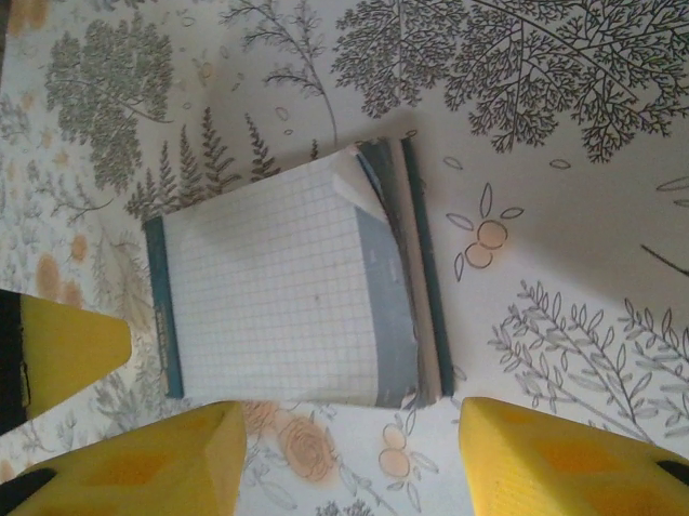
Prompt: Depth-wise, which is further back, point (327, 431) or point (28, 49)?
Response: point (28, 49)

Prompt: For this image, determine the depth of point (242, 51).
Response: 19.6cm

Prompt: Quick one: point (654, 230) or point (420, 373), which is farther out from the camera?
Response: point (420, 373)

Prompt: Of point (82, 305) and point (624, 289), which is a longer way from the camera?
Response: point (82, 305)

Prompt: Estimate the real-world distance between point (242, 51) and point (624, 289).
Response: 18.3cm

